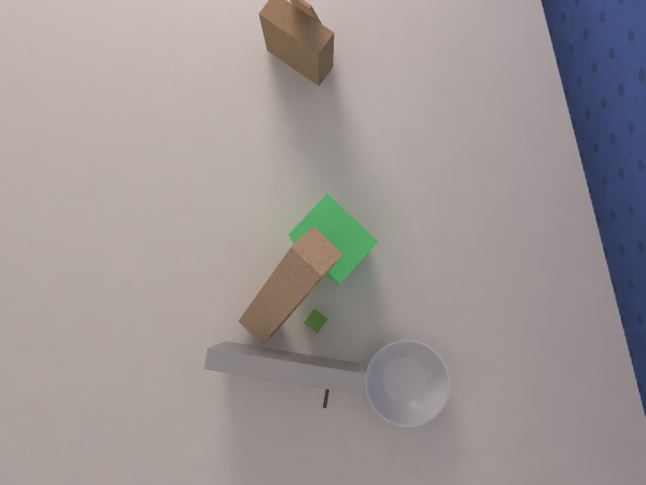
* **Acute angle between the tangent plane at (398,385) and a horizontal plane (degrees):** 0°
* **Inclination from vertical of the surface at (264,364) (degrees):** 90°
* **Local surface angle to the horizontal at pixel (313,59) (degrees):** 90°
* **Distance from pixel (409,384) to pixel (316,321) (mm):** 166 mm
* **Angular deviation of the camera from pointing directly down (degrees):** 6°
